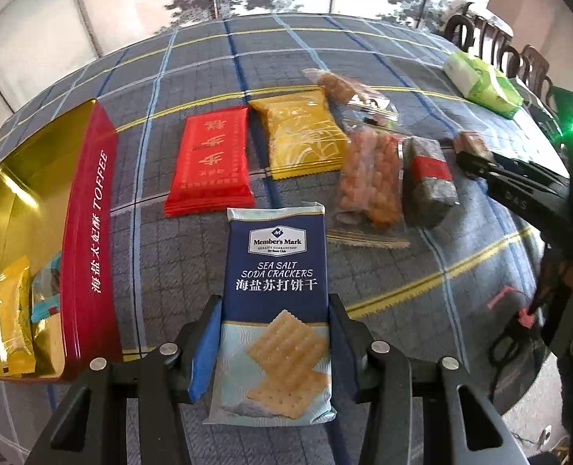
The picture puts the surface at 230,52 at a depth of 10.9 inches.
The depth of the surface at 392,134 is 6.6 inches.
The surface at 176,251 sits 5.9 inches from the camera.
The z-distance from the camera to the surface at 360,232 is 6.3 inches.
